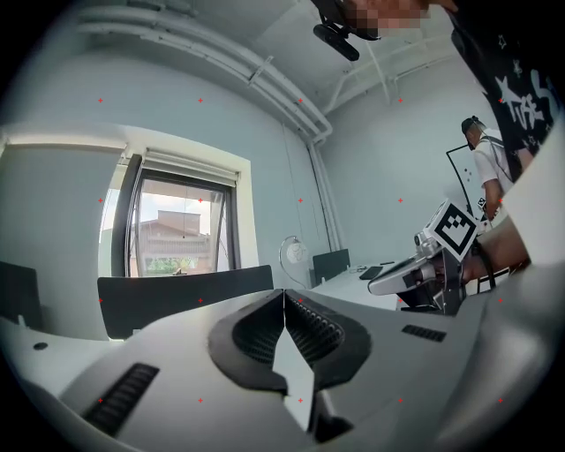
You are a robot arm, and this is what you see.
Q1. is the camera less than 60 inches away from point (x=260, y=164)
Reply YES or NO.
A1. YES

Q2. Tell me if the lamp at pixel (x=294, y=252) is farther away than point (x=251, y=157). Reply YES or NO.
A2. NO

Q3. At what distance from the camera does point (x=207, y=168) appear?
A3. approximately 33.9 inches

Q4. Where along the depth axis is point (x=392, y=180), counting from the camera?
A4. approximately 54.0 inches

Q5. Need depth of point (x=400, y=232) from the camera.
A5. approximately 51.5 inches

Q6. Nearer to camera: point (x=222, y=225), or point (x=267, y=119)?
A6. point (x=222, y=225)

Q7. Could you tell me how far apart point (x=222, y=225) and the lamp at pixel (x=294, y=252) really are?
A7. approximately 24.5 inches

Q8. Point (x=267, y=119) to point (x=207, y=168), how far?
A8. approximately 40.6 inches

